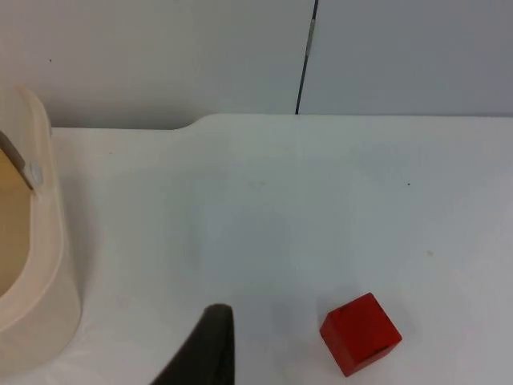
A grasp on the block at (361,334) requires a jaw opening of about 2.6 inches.
